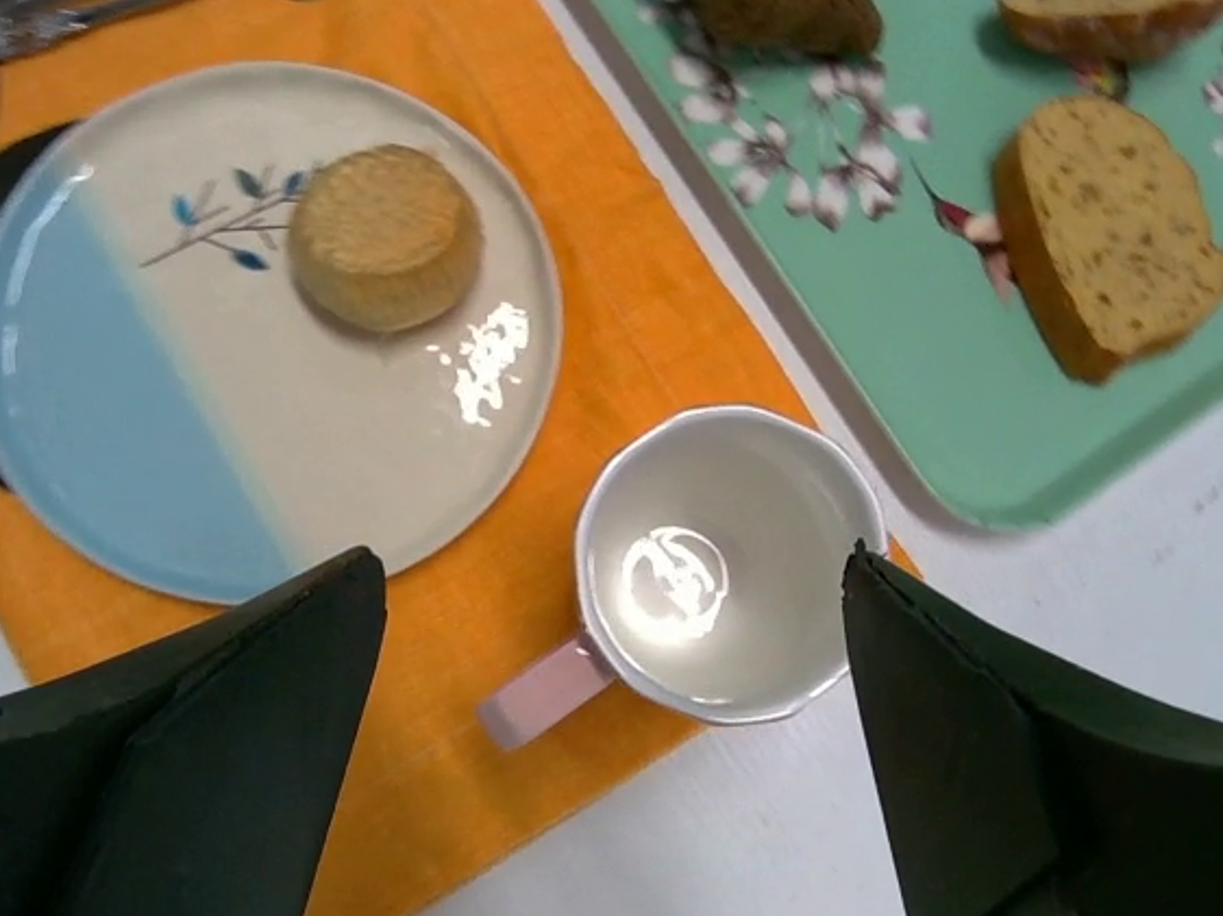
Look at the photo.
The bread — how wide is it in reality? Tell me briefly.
Looks like 67 mm.
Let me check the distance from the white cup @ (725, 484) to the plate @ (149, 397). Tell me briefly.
About 212 mm, straight-line.
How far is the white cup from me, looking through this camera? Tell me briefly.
263 mm.
